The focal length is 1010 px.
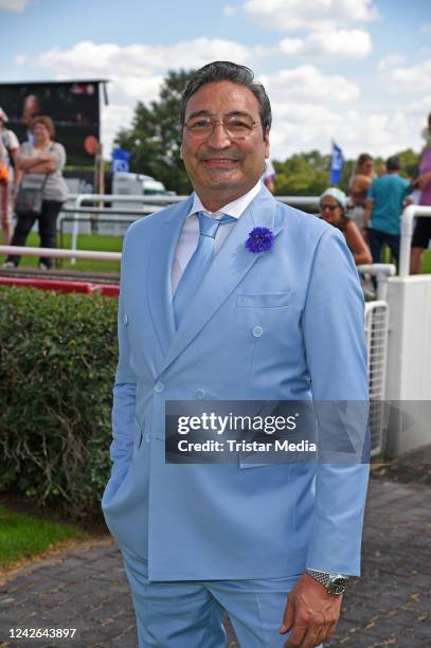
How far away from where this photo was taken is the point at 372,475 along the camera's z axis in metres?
7.53

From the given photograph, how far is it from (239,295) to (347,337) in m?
0.29

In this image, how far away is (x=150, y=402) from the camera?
2.65 m

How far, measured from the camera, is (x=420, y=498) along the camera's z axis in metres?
6.93

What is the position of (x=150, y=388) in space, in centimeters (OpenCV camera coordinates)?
(-17, 17, 266)

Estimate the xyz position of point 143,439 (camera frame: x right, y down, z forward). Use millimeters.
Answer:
(-191, 308, 2691)

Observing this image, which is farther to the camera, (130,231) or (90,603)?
(90,603)

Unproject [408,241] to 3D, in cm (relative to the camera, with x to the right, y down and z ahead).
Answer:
(153, -65, 802)

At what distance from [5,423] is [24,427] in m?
0.16

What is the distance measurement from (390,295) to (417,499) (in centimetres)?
186

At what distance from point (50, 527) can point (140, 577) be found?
133 inches

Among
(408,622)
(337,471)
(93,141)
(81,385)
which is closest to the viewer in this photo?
(337,471)

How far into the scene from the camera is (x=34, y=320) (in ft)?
20.3

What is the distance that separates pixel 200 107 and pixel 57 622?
2933mm

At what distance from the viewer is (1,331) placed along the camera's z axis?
628cm

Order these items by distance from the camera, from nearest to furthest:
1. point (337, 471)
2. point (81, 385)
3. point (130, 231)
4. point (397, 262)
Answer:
point (337, 471) → point (130, 231) → point (81, 385) → point (397, 262)

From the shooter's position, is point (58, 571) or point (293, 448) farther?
point (58, 571)

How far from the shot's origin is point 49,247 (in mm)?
12398

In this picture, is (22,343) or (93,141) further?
(93,141)

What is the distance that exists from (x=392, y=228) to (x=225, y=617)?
27.8 ft

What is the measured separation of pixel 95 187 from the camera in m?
32.2

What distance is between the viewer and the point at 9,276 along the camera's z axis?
9953 millimetres

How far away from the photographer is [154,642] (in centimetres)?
277
